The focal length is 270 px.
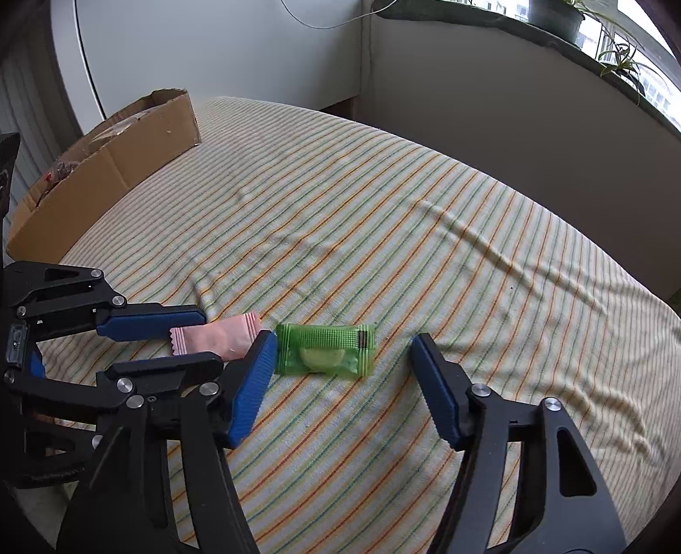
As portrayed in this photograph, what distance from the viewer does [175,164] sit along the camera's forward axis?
0.209m

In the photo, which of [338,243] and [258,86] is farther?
[258,86]

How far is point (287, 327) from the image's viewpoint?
12.1cm

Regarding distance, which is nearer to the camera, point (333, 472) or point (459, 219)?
point (333, 472)

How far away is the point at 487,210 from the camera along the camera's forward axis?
0.539 feet

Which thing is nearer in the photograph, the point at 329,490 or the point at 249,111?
the point at 329,490

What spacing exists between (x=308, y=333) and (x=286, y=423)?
42 mm

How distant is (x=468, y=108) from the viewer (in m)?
0.448

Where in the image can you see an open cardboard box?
(124, 144)

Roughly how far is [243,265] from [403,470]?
13.0cm

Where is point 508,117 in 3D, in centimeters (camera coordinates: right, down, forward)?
(35.2, -33.0, 39.9)

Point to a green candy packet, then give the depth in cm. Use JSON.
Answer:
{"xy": [324, 351], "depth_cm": 11.4}

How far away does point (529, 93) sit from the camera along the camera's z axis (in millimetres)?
327

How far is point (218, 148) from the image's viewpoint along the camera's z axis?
0.218m

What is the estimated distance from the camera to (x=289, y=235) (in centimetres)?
15.1

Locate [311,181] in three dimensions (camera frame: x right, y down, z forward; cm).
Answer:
(-2.1, -6.9, 18.1)

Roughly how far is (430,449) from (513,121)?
0.597m

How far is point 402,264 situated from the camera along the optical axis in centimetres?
14.1

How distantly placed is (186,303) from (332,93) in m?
0.630

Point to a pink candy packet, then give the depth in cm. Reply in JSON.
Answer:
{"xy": [214, 337], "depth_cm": 11.7}
